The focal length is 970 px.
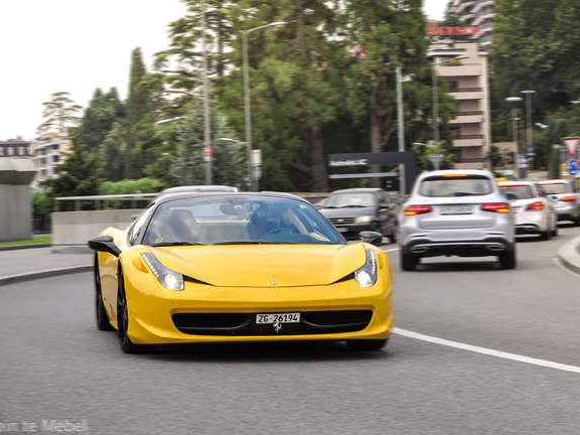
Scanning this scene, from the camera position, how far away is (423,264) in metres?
17.7

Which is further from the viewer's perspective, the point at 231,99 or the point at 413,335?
the point at 231,99

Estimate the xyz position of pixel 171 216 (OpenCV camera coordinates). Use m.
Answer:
(-0.94, 0.00, 7.74)

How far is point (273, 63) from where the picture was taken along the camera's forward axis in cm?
5966

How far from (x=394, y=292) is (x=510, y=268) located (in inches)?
159

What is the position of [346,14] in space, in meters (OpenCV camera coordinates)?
(3.66, -13.07, 62.72)

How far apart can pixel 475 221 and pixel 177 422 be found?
11058mm

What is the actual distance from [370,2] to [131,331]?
56464 millimetres

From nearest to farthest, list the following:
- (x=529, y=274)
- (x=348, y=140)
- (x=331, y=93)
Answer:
(x=529, y=274), (x=331, y=93), (x=348, y=140)

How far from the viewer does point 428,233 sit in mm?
15276

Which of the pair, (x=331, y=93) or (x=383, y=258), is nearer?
(x=383, y=258)

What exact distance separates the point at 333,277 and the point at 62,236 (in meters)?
20.1

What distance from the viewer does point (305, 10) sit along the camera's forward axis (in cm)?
6253

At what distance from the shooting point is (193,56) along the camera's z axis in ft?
221

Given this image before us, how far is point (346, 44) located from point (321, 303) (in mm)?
58670

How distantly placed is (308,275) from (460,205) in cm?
899

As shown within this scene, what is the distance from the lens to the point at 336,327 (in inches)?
265

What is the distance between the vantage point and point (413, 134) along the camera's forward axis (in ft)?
231

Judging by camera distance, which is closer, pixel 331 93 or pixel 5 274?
pixel 5 274

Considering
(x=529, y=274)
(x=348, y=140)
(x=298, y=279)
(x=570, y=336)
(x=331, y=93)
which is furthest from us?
(x=348, y=140)

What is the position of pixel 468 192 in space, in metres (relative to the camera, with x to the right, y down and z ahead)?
(2.86, -0.39, 15.56)

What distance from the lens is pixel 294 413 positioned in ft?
16.4

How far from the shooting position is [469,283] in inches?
528
